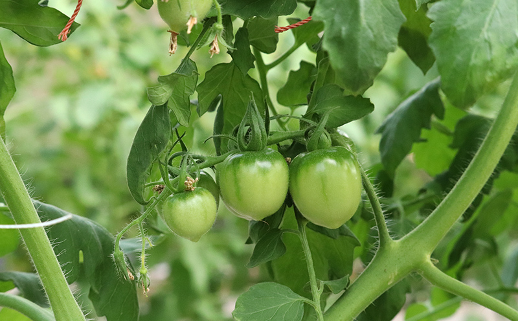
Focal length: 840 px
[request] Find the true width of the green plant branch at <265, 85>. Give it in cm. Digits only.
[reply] 0.6
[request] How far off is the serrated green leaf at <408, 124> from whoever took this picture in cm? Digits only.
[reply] 75.1
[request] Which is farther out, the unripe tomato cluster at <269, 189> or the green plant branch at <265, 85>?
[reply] green plant branch
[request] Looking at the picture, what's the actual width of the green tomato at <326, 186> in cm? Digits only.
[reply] 4.9
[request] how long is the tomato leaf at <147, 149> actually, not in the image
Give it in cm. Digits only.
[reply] 5.7
